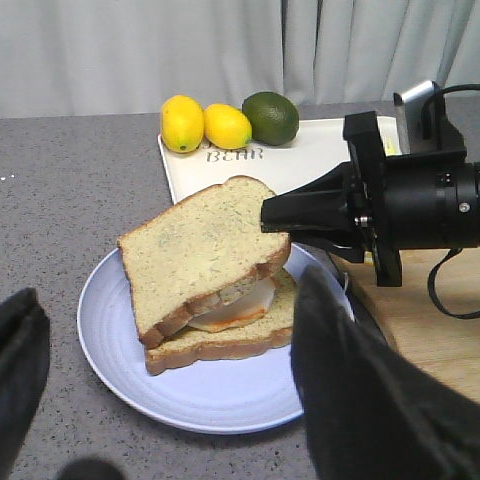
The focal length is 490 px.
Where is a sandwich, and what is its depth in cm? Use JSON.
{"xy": [214, 290], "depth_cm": 36.4}
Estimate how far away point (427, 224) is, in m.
0.316
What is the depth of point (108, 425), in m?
0.351
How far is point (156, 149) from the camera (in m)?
0.693
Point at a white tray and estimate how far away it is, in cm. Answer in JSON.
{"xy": [318, 147], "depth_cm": 69.6}
